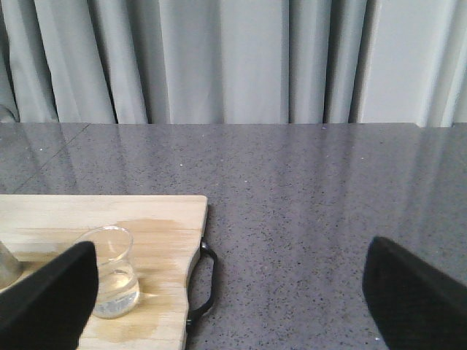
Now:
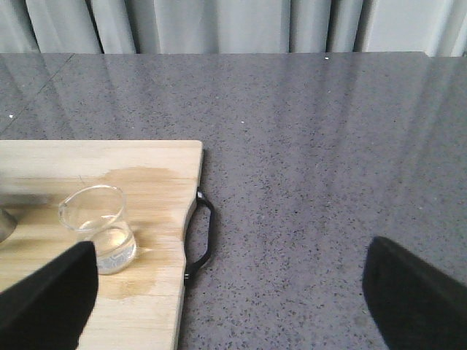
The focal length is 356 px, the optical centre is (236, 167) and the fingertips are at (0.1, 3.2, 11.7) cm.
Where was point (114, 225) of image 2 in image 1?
[120, 269]
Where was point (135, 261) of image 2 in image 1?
[137, 306]
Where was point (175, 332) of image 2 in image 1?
out of view
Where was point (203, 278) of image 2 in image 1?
[206, 326]
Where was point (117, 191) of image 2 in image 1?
[125, 232]
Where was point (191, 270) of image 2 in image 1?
[193, 317]
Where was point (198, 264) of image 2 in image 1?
[200, 311]
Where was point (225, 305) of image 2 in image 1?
out of view
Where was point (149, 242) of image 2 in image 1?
[152, 288]
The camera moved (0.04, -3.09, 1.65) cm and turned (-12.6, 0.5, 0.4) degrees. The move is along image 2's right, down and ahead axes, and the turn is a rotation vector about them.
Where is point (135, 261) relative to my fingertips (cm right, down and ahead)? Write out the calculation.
Same point in image 1: (137, 306)
Lens distortion: small
Corrected for the turn = (137, 306) rotated by (12.6, -0.5, -0.4) degrees = (140, 223)
Disparity in y = 223 - 261 = -38 px
Pixels from centre = 223 - 167 = 56 px
Depth = (focal length * move down - pixels from centre * move ahead) / disparity = (356 * (-3.09) - 56 * 1.65) / (-38) = (-1100.04 - 92.4) / (-38) = -1192.44 / (-38) = 31.4 cm
Right of the camera = (x - centre x) * depth / focal length = (135 - 236) * 31.4 / 356 = -8.9 cm
Down from the camera = (y - centre y) * depth / focal length = (261 - 167) * 31.4 / 356 = 8.3 cm
Offset = (right, down, depth) - fingertips = (-8.9, 8.3, 31.4) - (0.1, 3.2, 11.7) = (-9.0, 5.1, 19.7) cm
Between the fingers? no
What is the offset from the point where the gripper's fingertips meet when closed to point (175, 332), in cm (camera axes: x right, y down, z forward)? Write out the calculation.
Same point in image 1: out of view, so can't triangulate
Depth by eye ≈ 25.9 cm
Right of the camera = (x - centre x) * depth / focal length = (175 - 236) * 25.9 / 356 = -4.4 cm
Down from the camera = (y - centre y) * depth / focal length = (332 - 167) * 25.9 / 356 = 12.0 cm
Offset = (right, down, depth) - fingertips = (-4.4, 12.0, 25.9) - (0.1, 3.2, 11.7) = (-4.5, 8.8, 14.2) cm
Between the fingers? no
